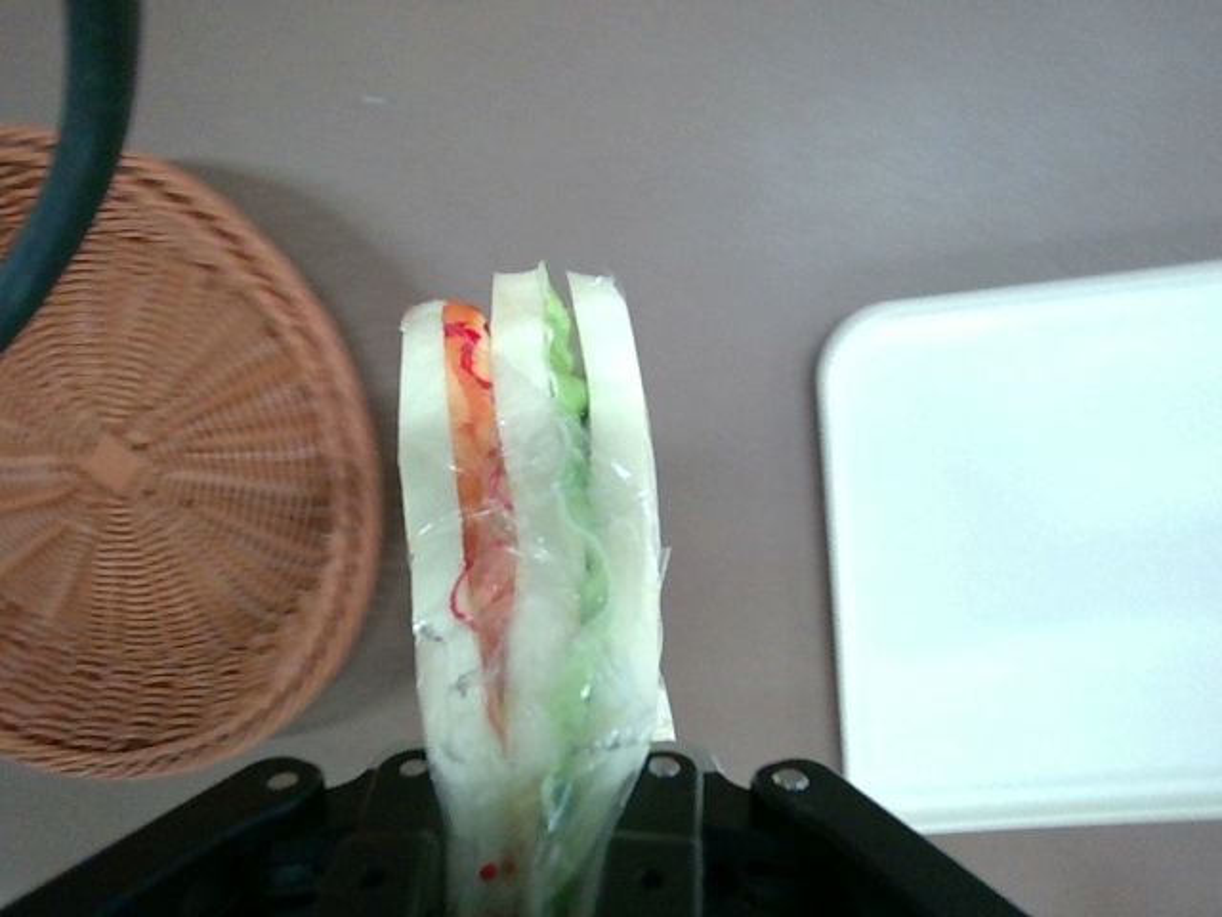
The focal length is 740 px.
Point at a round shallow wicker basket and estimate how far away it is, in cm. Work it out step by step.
Position in the image: (193, 472)
Opposite edges: (190, 180), (190, 768)
Span in the image = 768 - 180 = 588 px
Actual span ≈ 26.2 cm
Distance = focal length × actual span / span in the image = 740 × 26.2 / 588 = 33.0 cm
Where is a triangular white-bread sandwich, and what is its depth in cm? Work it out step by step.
Position in the image: (524, 449)
Opposite edges: (413, 601), (659, 581)
Span in the image = √((659 - 413)² + (601 - 581)²) = 247 px
Actual span ≈ 4.2 cm
Distance = focal length × actual span / span in the image = 740 × 4.2 / 247 = 12.6 cm
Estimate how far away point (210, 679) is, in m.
0.375
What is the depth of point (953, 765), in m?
0.373
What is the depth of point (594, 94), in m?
0.327
